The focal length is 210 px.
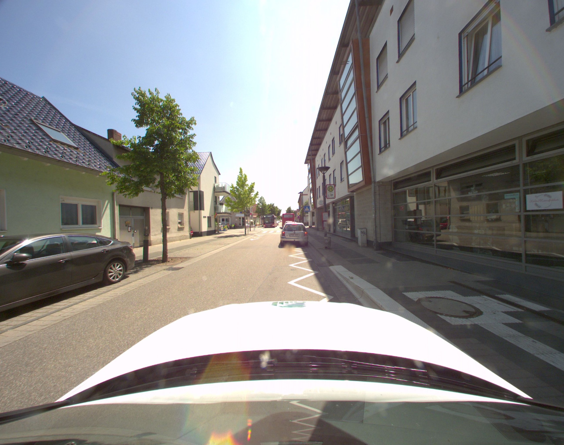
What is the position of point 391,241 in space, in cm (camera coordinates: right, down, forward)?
(494, 94, 985)

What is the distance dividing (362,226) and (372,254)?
323 cm

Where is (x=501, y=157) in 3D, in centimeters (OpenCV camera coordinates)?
(563, -165, 550)

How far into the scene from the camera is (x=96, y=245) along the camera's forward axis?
559 cm

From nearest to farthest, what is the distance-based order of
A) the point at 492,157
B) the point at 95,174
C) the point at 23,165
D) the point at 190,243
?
1. the point at 492,157
2. the point at 23,165
3. the point at 95,174
4. the point at 190,243

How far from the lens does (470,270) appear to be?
509 cm

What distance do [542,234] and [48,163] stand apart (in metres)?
15.5

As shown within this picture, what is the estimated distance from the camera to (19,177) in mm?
7612

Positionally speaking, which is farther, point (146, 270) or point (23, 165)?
point (23, 165)

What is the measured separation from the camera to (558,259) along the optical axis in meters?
5.67

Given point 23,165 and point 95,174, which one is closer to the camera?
point 23,165

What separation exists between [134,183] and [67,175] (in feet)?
9.96

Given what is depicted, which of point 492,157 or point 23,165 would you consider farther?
point 23,165

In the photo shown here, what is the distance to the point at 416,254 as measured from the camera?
287 inches

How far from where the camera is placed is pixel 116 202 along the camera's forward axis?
12074mm

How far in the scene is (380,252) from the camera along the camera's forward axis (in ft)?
29.5

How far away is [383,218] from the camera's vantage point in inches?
388

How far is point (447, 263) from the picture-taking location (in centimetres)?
583

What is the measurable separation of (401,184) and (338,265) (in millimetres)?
5378

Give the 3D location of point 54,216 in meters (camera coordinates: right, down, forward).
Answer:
(-9.59, -0.20, 8.73)

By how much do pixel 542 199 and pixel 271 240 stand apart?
14358 mm

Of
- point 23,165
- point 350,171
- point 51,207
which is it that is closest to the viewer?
point 23,165

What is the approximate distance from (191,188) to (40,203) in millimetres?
5513
